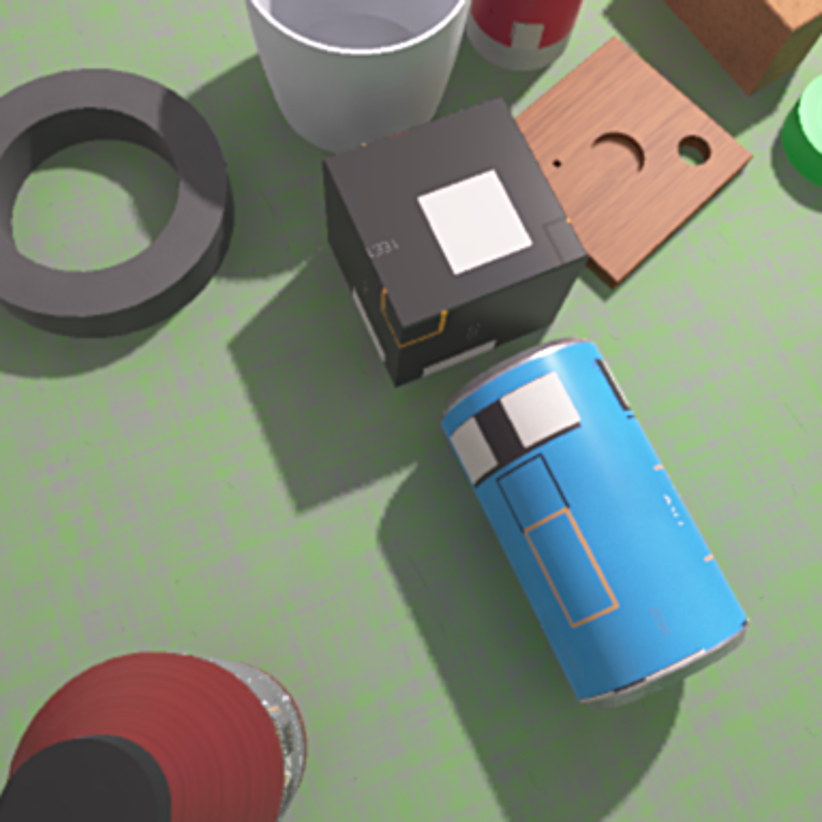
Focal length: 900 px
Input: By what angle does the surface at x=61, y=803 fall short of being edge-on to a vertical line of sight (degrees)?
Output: Around 90 degrees
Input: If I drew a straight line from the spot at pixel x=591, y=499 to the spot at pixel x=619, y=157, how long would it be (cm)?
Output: Around 19 cm
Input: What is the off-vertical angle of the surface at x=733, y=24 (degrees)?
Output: Around 0 degrees
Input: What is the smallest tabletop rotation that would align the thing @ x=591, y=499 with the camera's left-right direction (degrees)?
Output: Around 65 degrees
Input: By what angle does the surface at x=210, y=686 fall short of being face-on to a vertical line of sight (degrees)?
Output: Around 61 degrees
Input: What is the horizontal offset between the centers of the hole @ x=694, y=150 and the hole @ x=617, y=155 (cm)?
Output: Around 4 cm
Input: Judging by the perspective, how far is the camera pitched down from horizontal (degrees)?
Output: Around 73 degrees
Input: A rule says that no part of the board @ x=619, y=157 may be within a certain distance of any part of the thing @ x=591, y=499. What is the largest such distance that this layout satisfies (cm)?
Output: Around 5 cm
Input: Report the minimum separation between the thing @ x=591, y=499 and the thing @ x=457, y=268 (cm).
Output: Around 2 cm
